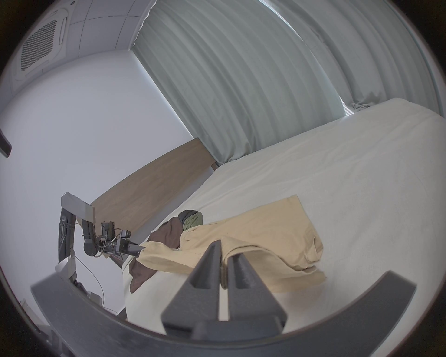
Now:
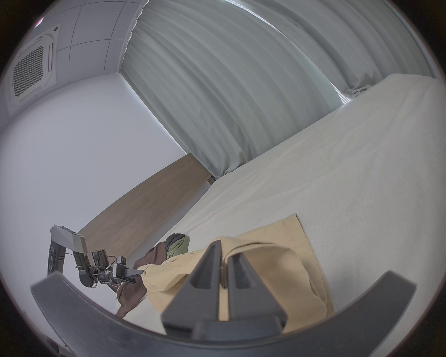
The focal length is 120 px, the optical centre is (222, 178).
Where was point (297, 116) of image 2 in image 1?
[303, 118]
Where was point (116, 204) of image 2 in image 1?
[126, 181]
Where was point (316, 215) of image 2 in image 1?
[310, 197]
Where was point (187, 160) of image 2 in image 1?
[194, 144]
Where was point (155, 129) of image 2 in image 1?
[164, 110]
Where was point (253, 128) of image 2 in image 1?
[261, 123]
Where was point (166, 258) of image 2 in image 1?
[183, 230]
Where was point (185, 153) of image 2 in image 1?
[192, 137]
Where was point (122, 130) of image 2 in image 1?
[132, 109]
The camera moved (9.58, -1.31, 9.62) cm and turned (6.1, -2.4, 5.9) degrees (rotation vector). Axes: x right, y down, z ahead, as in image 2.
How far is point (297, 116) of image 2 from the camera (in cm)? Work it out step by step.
In image 1: (303, 118)
Lens distortion: too large to triangulate
Depth by eye ≈ 74.3 cm
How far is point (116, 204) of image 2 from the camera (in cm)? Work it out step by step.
In image 1: (126, 181)
Lens distortion: too large to triangulate
Depth by eye ≈ 77.1 cm
